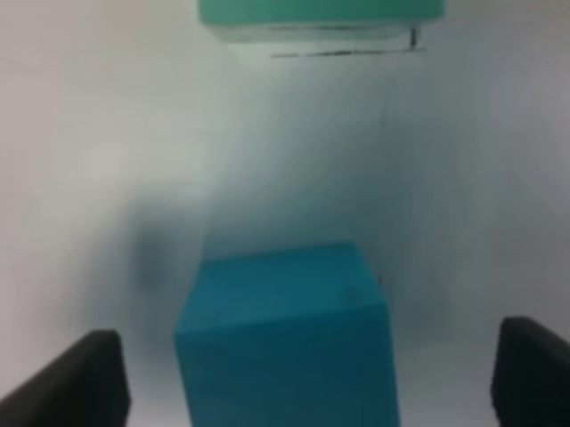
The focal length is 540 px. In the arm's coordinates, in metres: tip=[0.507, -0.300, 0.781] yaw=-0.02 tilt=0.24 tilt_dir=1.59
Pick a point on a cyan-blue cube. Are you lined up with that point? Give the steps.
Cyan-blue cube: at (285, 338)
Spot straight below the gripper: (298, 349)
Error right in the picture ≈ -0.003 m
Error up in the picture ≈ 0.009 m
Picture right, in the arm's axes = (cos(yaw), sin(yaw)) = (cos(-0.02), sin(-0.02)) = (1.000, -0.020)
Picture up, in the arm's axes = (-sin(yaw), cos(yaw)) = (0.020, 1.000)
Move = error right × picture right + error up × picture up = -0.003 × (1.000, -0.020) + 0.009 × (0.020, 1.000) = (-0.003, 0.009) m
Target = tip + move = (0.507, -0.300) + (-0.003, 0.009) = (0.504, -0.291) m
Length of the move = √((-0.003)² + 0.009²) = 0.009 m
Lined up (within 0.02 m)? 0.009 < 0.02, so yes
